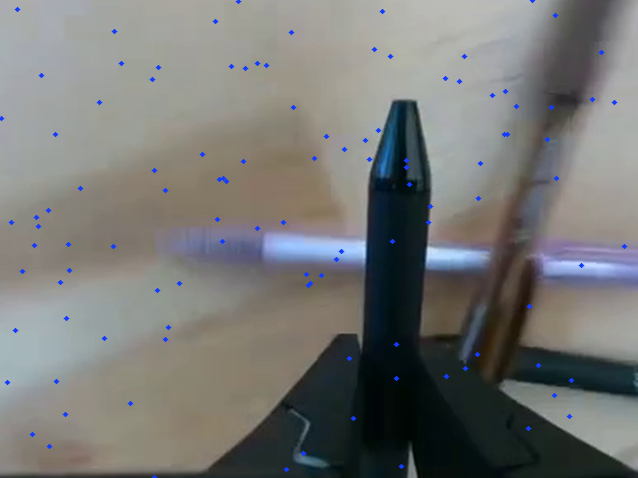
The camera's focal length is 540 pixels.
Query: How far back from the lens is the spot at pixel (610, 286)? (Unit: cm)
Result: Maybe 15.0 cm.
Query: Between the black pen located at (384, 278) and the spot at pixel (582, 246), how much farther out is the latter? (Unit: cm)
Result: Depth difference is 5.9 cm.
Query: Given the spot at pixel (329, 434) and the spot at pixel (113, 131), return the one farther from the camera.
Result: The spot at pixel (113, 131) is the more distant one.
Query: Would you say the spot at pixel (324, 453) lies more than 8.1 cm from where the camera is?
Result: No
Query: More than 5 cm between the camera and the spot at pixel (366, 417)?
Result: Yes
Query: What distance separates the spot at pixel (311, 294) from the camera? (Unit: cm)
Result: Estimated at 14.7 cm.
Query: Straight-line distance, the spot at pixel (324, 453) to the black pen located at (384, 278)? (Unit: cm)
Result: Straight line: 3.5 cm.
